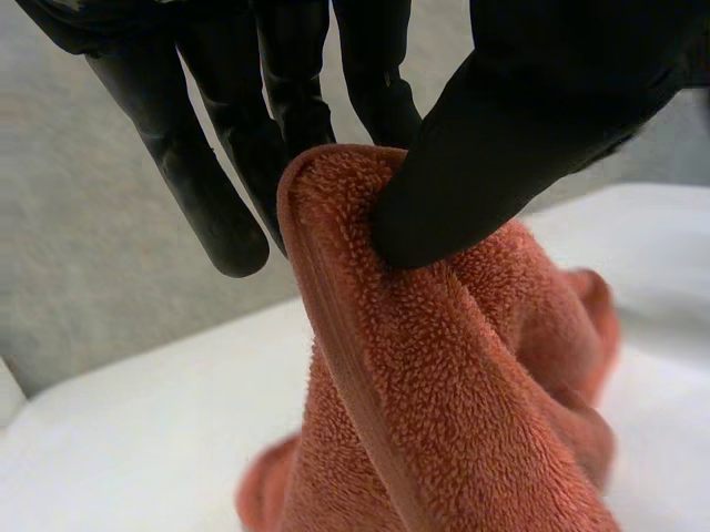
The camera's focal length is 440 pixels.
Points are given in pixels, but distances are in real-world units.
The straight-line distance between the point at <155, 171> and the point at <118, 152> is 5.9 centimetres.
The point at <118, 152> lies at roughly 66.3 centimetres from the camera.
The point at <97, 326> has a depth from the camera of 71.7 centimetres.
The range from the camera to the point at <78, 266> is 68.7 centimetres.
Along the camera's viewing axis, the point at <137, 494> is 41.3 centimetres out.
